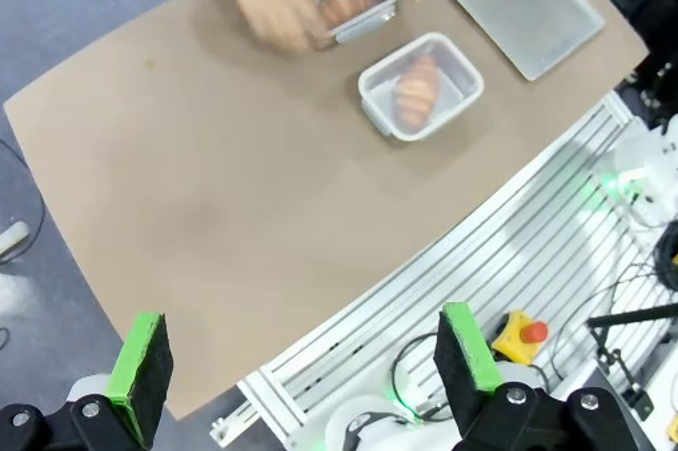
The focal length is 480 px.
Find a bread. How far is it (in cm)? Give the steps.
Location: (417, 87)
Opposite edges: (394, 93), (437, 93)
Span in the image = 437 - 394 = 43 px
True span ~ 6.9 cm
Depth = focal length * true span / span in the image = 480 * 6.9 / 43 = 77.0 cm
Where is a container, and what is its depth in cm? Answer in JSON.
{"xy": [461, 85], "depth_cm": 77.5}
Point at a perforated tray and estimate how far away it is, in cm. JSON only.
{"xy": [530, 9], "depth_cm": 86.3}
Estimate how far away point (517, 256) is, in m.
0.861
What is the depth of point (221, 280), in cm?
67.3
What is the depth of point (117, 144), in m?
0.710
